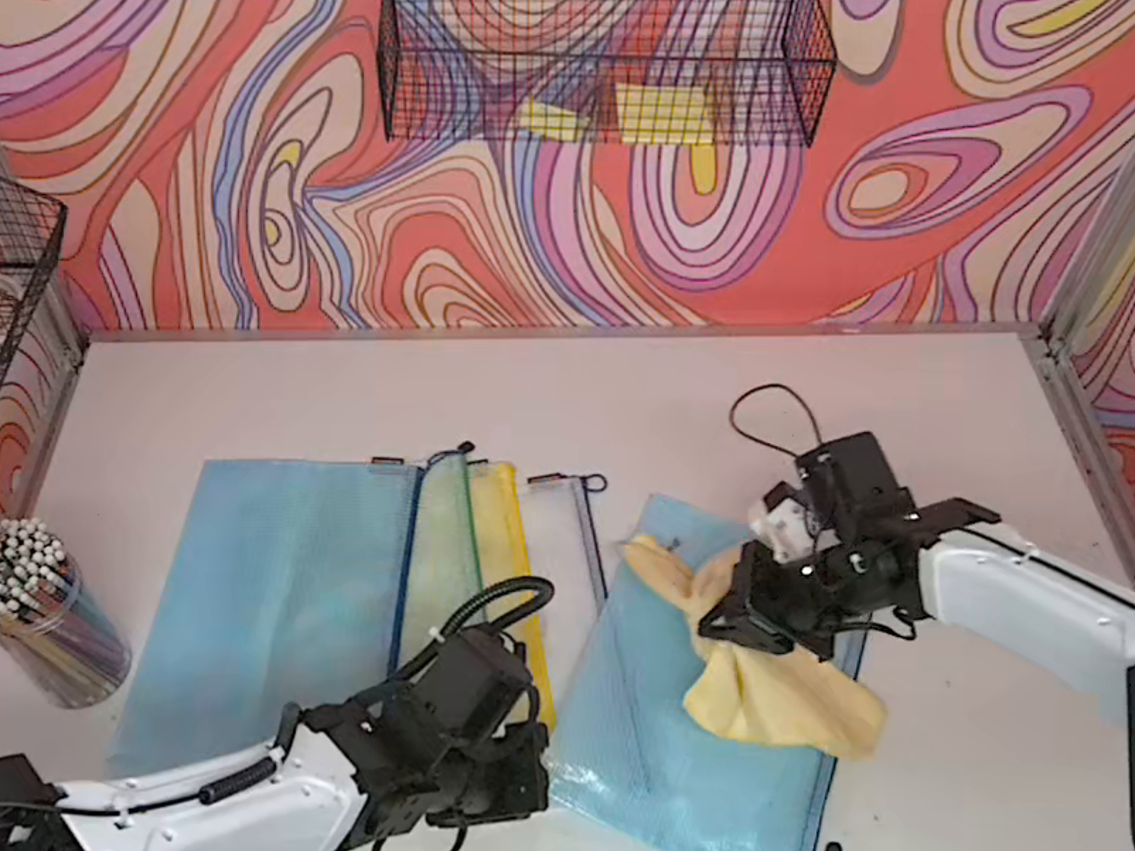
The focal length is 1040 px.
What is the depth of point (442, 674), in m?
0.68
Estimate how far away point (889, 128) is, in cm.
107.0
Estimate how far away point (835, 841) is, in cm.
85.8
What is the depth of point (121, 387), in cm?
125.8
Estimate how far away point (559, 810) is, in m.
0.86
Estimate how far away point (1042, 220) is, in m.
1.16
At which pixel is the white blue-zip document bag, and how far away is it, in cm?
(568, 517), 106.8 cm
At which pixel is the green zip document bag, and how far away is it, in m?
(443, 571), 1.012 m
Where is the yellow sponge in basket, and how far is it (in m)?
(670, 105), 0.930 m
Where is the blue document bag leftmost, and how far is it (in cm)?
(278, 592), 101.3 cm
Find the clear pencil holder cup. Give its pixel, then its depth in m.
(21, 579), 0.809 m
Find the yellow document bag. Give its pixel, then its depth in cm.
(498, 523), 105.2 cm
